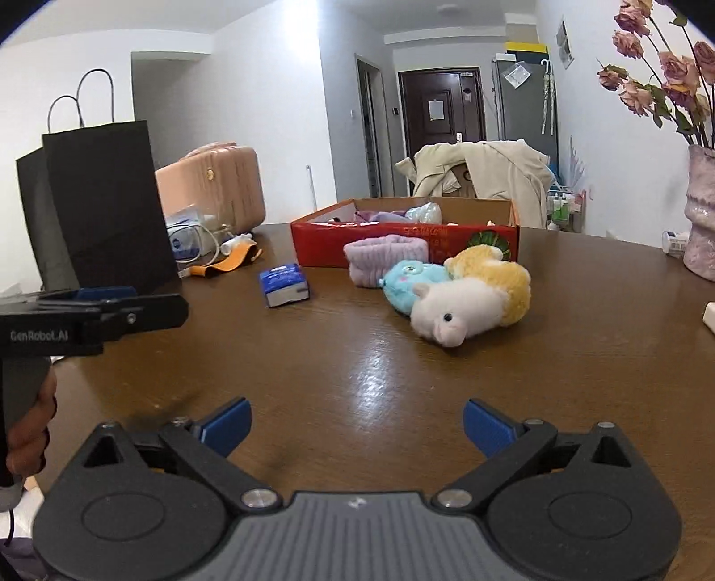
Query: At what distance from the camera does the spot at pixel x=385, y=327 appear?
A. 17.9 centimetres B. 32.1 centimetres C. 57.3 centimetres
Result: B
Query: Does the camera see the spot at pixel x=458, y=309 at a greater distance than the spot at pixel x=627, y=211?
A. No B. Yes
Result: A
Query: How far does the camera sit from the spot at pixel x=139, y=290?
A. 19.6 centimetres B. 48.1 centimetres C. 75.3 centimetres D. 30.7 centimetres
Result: B
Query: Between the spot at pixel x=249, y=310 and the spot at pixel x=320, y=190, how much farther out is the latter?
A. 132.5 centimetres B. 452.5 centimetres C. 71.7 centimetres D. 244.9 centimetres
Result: D
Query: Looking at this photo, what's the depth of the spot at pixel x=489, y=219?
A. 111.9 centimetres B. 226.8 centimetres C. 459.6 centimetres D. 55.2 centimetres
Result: D
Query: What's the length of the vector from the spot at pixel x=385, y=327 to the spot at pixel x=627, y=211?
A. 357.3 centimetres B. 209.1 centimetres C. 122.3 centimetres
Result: C
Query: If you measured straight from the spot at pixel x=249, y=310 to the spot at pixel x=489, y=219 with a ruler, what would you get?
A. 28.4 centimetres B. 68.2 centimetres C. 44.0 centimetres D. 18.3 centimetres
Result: C
